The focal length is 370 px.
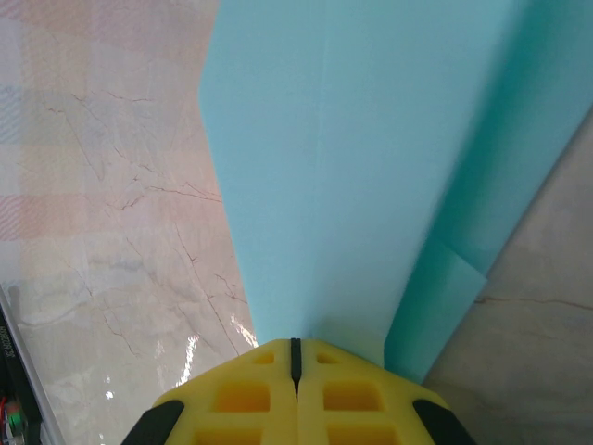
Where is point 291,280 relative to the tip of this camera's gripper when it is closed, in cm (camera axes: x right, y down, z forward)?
(-0.2, -2.0, 0.2)

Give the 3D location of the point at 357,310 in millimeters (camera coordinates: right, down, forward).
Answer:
(14, 19, 81)

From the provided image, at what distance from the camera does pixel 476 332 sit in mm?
67

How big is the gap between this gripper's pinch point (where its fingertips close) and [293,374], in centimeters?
2.1

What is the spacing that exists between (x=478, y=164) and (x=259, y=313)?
0.070m

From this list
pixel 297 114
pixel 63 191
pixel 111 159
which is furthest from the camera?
pixel 63 191

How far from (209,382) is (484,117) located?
6.9 cm

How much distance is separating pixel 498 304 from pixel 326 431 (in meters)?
0.037

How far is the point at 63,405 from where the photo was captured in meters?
0.264

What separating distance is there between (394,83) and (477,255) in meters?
0.036

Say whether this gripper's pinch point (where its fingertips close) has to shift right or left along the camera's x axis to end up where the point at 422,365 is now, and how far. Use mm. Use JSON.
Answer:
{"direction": "right", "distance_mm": 25}

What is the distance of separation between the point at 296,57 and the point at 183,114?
0.053m

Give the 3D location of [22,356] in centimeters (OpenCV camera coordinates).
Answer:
(-25.2, 12.4, 33.7)

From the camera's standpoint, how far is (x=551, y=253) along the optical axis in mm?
58

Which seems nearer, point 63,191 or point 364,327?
point 364,327

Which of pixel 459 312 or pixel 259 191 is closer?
pixel 459 312

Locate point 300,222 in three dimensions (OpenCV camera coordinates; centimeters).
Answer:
(0.2, 0.0, 9.1)

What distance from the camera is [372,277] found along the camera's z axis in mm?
78

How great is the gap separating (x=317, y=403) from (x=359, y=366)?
0.016 metres

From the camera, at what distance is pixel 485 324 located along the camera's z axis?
0.066m

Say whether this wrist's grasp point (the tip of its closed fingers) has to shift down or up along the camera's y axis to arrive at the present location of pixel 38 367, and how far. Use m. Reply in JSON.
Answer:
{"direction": "down", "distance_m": 0.086}

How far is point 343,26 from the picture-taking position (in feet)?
0.253

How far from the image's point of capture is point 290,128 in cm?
9.0

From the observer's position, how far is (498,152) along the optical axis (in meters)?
0.060

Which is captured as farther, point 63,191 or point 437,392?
point 63,191

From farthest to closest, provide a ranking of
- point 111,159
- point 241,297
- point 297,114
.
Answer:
point 111,159, point 241,297, point 297,114

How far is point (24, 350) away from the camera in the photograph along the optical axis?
0.333 m
